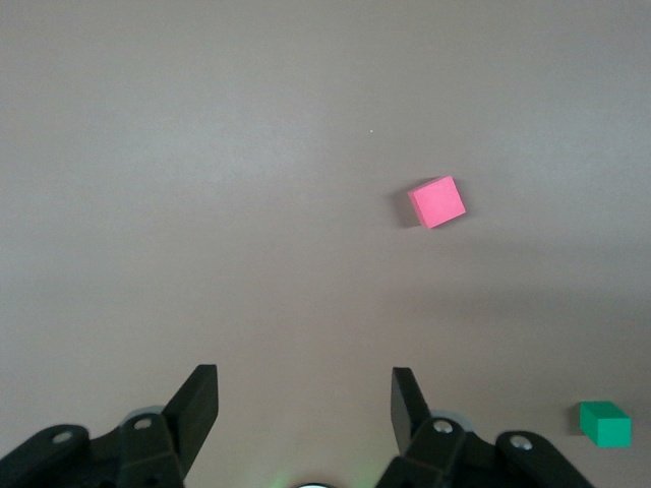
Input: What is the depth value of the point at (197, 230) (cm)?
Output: 66.4
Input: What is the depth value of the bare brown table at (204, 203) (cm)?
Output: 65.7
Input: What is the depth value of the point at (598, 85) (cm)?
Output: 58.6
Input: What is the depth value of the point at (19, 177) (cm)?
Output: 67.2
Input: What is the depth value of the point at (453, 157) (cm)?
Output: 61.8
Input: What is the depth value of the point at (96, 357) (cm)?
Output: 71.3
